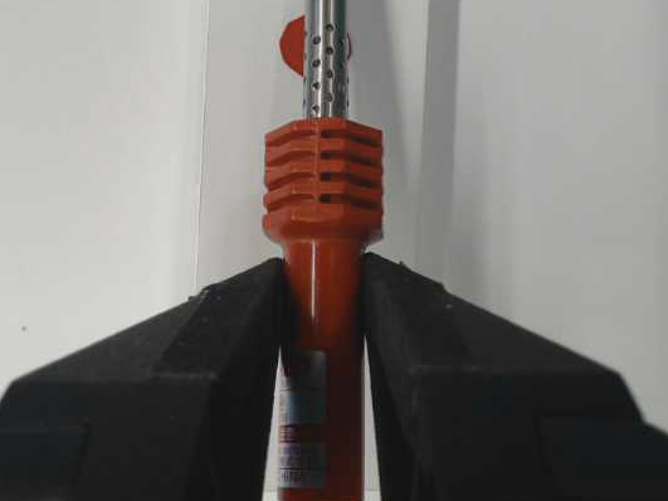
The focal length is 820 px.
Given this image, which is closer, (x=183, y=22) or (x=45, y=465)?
(x=45, y=465)

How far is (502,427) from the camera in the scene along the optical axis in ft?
0.249

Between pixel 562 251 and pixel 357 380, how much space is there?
0.297ft

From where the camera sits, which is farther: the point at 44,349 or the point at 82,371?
the point at 44,349

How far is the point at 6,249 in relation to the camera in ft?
0.653

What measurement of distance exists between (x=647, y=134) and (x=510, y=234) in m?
0.048

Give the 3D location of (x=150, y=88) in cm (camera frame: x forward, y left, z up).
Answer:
(20.1, 4.5, 4.0)

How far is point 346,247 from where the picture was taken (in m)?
0.153

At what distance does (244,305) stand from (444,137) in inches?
4.42

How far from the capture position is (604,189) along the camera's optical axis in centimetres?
22.1

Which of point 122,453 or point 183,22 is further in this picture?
point 183,22

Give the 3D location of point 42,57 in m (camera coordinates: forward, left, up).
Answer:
(0.200, 0.072, 0.047)

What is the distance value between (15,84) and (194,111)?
0.044 metres

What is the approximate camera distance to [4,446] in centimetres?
7.1

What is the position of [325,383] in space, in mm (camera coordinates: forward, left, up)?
(148, 2, -24)

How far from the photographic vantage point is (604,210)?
22.0 cm

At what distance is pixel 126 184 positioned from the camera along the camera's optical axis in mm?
201

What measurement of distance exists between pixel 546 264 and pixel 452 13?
7.1 cm

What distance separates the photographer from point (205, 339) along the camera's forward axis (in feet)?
0.322

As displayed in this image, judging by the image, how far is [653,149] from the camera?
0.223 metres
